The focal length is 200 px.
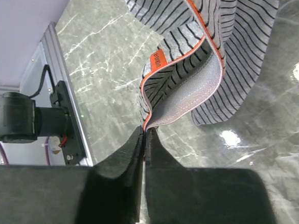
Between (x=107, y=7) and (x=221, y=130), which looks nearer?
(x=221, y=130)

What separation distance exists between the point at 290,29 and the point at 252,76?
0.194 ft

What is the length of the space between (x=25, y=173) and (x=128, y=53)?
33.1 centimetres

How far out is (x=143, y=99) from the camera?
4.89 inches

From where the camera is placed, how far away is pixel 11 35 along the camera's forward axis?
1.793 ft

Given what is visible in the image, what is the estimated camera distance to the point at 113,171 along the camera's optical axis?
0.071m

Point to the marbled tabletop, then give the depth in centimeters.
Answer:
(272,154), 20.0 centimeters

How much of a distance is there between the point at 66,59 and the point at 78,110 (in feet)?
0.474

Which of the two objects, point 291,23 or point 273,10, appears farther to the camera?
point 291,23

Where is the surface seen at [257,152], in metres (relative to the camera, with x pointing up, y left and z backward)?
(-0.042, -0.113, -0.209)

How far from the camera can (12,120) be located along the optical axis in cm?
34.4

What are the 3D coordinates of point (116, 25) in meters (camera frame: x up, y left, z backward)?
(0.161, 0.062, -0.371)

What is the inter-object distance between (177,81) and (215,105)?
103mm

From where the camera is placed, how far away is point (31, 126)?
1.200 ft

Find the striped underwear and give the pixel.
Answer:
(231, 46)

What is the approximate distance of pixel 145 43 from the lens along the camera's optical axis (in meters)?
0.319

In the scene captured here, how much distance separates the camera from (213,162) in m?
0.239

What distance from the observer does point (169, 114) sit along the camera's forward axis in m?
0.126

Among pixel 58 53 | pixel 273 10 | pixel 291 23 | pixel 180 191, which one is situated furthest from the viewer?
pixel 58 53
